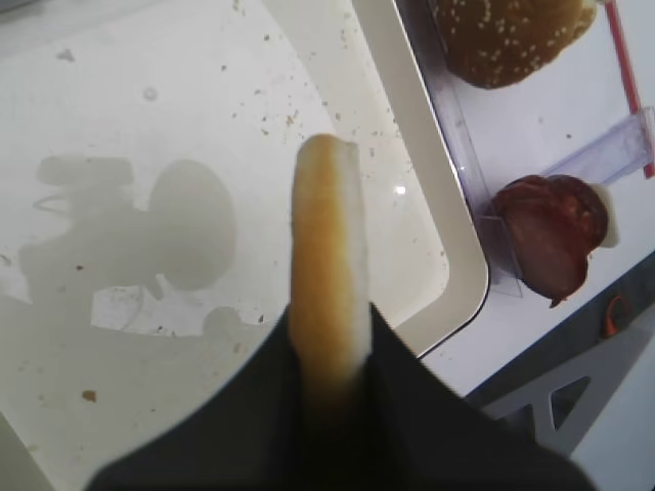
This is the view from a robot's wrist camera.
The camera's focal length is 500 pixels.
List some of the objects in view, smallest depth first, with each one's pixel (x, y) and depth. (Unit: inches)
1. white plastic tray: [148, 148], 9.1 in
2. sesame seed bun: [489, 44], 9.3 in
3. dark red meat: [554, 223], 10.3 in
4. clear plastic container: [571, 117], 13.3 in

